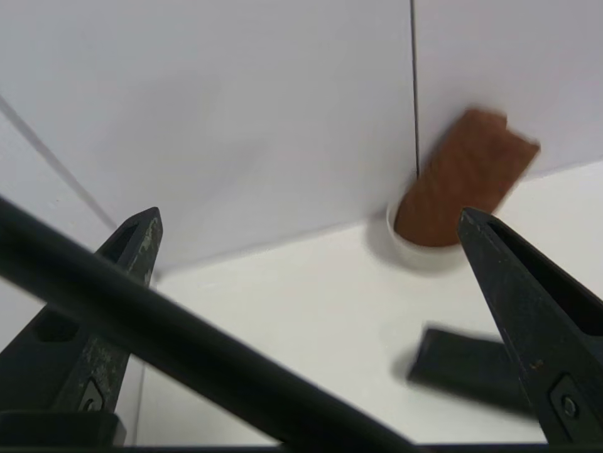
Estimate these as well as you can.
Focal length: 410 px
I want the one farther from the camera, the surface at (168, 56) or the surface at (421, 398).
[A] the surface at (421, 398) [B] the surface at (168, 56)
[A] the surface at (421, 398)

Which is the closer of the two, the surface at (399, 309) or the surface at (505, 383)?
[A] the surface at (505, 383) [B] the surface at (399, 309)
[A] the surface at (505, 383)

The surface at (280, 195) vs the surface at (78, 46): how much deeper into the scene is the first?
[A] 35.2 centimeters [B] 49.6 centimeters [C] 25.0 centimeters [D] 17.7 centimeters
[D] 17.7 centimeters

